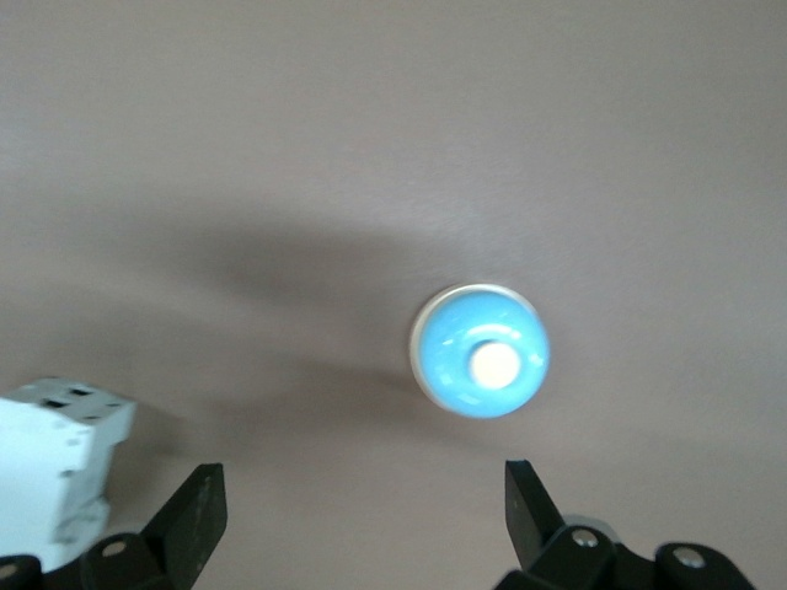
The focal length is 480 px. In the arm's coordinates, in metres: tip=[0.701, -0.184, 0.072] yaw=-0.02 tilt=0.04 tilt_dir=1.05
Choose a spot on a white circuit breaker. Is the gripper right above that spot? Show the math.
White circuit breaker: pixel (62, 424)
Spot straight below the gripper: (370, 404)
Gap right in the image ≈ -0.130 m
Gap up in the image ≈ 0.003 m
Image right, in the arm's axes = (cos(yaw), sin(yaw)) = (cos(-0.02), sin(-0.02)) = (1.000, -0.020)
Image up, in the arm's axes = (-sin(yaw), cos(yaw)) = (0.020, 1.000)
Move = gap right × image right + gap up × image up = -0.130 × (1.000, -0.020) + 0.003 × (0.020, 1.000) = (-0.130, 0.006) m
Goal = tip + move = (0.701, -0.184) + (-0.130, 0.006) = (0.571, -0.178) m
Distance to move = √((-0.130)² + 0.006²) = 0.130 m
Lined up (within 0.02 m)? 0.130 ≥ 0.02, so no
